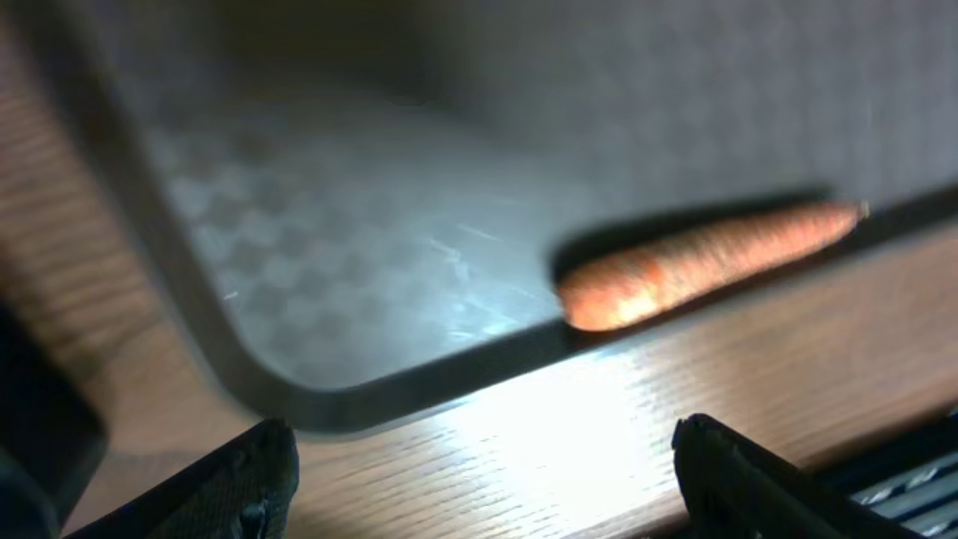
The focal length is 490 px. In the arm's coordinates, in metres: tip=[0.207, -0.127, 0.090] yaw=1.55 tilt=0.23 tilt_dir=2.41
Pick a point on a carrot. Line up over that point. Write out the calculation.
Carrot: pixel (639, 282)
Spot straight below the gripper: (441, 285)
Error right in the picture ≈ 0.072 m
Error up in the picture ≈ 0.005 m
Picture right, in the arm's axes = (cos(yaw), sin(yaw)) = (cos(1.55), sin(1.55)) = (0.021, 1.000)
Picture up, in the arm's axes = (-sin(yaw), cos(yaw)) = (-1.000, 0.021)
Move = error right × picture right + error up × picture up = 0.072 × (0.021, 1.000) + 0.005 × (-1.000, 0.021) = (-0.003, 0.072) m
New position = tip + move = (0.207, -0.127) + (-0.003, 0.072) = (0.204, -0.055) m
Distance to move = √((-0.003)² + 0.072²) = 0.072 m
Lined up before moving (within 0.02 m)? 0.072 ≥ 0.02, so no
